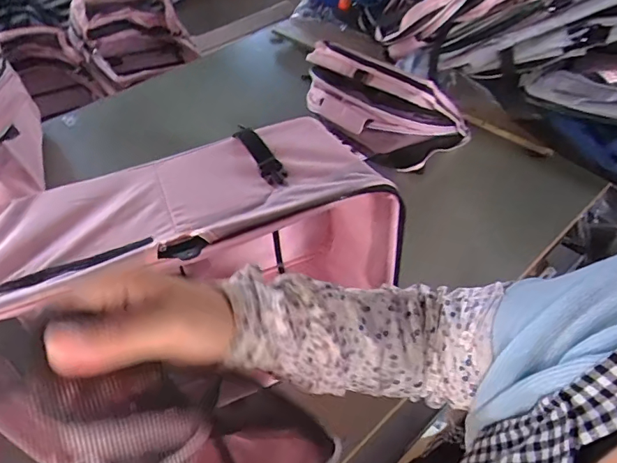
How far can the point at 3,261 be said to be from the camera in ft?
1.752

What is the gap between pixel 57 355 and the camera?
0.212 metres

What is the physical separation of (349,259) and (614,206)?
2.329 feet

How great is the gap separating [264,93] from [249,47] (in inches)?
8.25

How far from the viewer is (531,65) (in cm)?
83.3

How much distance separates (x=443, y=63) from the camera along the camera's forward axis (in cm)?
95.7

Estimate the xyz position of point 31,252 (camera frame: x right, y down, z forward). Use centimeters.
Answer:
(-33.2, 2.5, 55.0)

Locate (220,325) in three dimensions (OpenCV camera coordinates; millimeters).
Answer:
(-51, 54, 265)

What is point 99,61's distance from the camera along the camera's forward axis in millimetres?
1541

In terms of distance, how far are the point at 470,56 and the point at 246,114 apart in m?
0.608

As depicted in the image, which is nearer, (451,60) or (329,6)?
(451,60)

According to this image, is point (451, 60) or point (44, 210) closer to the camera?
point (44, 210)

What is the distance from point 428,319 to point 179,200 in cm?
33.8

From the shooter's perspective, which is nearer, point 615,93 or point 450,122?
point 615,93

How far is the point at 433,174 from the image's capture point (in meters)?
1.035

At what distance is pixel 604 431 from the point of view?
8.87 inches

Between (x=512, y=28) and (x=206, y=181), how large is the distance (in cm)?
60.8

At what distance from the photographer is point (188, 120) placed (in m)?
1.254

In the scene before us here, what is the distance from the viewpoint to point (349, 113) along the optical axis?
0.983 metres

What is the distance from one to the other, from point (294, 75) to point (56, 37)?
0.899 metres

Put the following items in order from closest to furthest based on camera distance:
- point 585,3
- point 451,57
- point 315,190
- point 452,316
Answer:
point 452,316, point 315,190, point 585,3, point 451,57

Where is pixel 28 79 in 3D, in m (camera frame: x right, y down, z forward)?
(-0.935, -0.510, 1.534)

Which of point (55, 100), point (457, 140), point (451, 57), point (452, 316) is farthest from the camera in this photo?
point (55, 100)
